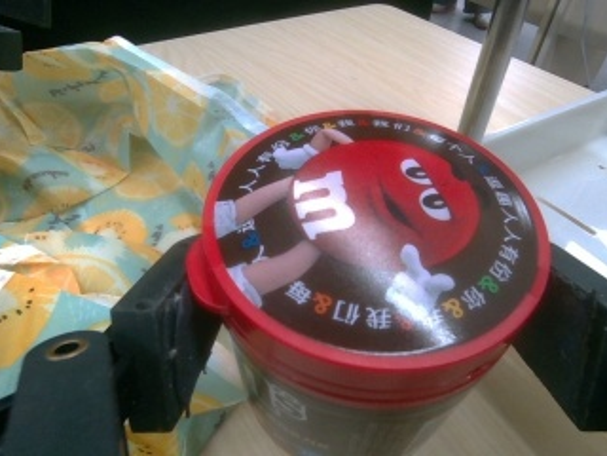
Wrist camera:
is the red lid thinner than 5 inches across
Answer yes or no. yes
